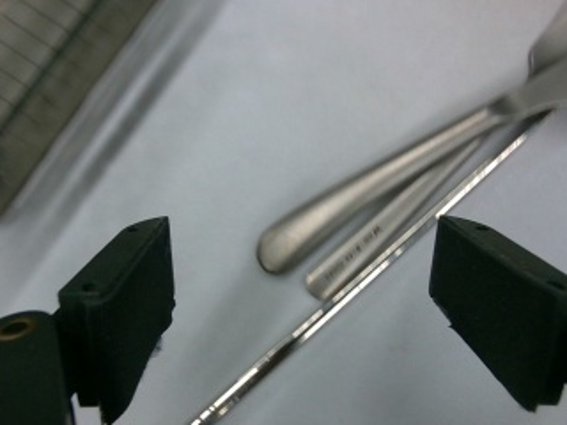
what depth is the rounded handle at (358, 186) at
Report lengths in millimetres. 162
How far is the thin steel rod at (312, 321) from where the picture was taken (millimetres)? 157
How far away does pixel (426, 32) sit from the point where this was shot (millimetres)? 169
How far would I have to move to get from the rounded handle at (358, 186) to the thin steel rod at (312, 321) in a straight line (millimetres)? 59
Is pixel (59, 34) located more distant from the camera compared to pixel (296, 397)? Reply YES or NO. NO
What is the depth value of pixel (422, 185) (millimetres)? 162
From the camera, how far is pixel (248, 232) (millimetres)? 161
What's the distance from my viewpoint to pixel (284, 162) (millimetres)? 164
